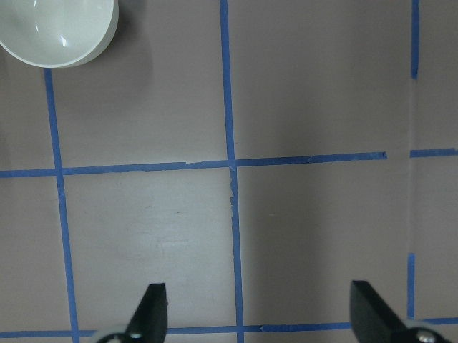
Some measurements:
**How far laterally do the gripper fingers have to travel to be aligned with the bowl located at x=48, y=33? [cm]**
25.5 cm left

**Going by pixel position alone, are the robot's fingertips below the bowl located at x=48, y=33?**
yes

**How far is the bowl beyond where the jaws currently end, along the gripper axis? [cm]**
29.8 cm

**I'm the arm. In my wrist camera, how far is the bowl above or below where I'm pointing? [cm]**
20.8 cm up

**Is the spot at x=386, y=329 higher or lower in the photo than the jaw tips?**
lower

